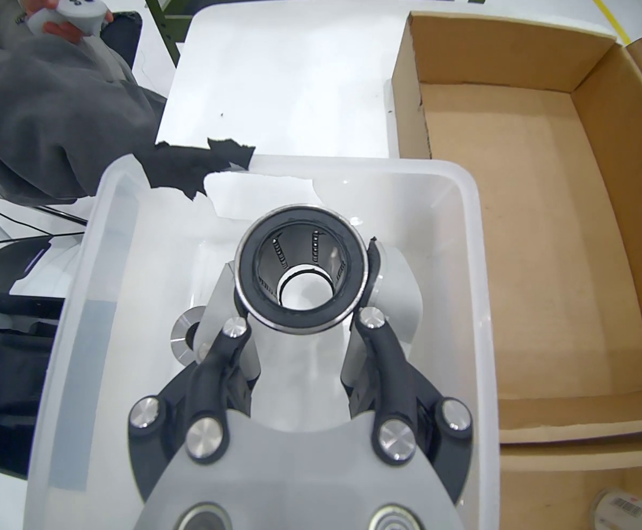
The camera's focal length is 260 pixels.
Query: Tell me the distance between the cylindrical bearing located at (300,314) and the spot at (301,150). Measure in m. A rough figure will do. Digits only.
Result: 0.20
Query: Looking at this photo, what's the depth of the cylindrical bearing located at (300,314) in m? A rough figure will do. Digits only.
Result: 0.10
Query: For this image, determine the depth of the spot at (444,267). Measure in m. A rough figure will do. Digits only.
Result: 0.14
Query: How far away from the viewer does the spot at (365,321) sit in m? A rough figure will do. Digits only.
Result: 0.09
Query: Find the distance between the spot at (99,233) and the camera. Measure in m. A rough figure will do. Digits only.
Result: 0.12
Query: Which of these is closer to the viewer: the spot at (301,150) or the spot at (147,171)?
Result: spot at (147,171)
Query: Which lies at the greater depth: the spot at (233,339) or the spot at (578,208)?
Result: spot at (578,208)
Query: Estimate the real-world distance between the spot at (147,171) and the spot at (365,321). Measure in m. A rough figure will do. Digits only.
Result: 0.15
